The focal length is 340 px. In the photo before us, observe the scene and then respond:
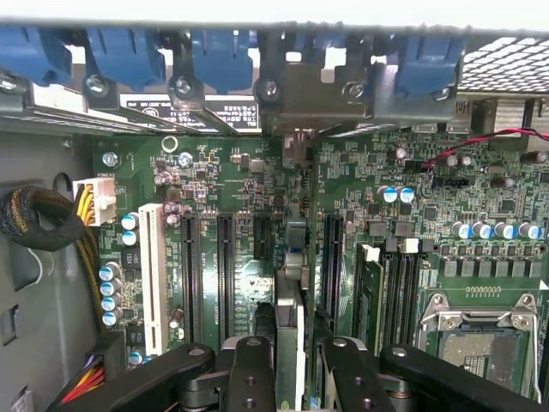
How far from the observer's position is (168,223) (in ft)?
0.60

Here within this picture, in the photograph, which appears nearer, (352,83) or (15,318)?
(352,83)

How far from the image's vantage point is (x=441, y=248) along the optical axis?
199mm

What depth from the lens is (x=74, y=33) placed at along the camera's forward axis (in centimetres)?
6.7

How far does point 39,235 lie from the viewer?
0.13 m

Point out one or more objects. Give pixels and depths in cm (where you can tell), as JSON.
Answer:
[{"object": "processor socket", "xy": [479, 339], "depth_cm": 20.8}, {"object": "blue slot clips", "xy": [129, 56], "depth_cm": 6.5}, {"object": "gpu", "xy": [290, 296]}, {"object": "green motherboard", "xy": [215, 184], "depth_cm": 19.0}]

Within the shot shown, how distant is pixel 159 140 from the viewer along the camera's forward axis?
18.5cm

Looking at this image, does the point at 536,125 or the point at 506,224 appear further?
the point at 506,224

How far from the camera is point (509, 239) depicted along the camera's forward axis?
199 millimetres

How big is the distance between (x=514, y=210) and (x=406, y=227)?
0.219 feet

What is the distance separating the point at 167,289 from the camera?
0.647ft

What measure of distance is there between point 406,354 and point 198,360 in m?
0.06

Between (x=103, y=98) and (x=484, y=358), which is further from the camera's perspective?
(x=484, y=358)

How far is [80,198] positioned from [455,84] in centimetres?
16.1

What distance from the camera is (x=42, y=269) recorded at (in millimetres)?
146

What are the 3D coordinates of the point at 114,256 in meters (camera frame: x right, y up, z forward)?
(-0.092, -0.027, 0.195)

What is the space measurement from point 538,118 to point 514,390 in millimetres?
171

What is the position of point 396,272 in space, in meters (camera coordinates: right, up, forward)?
(0.072, -0.037, 0.198)
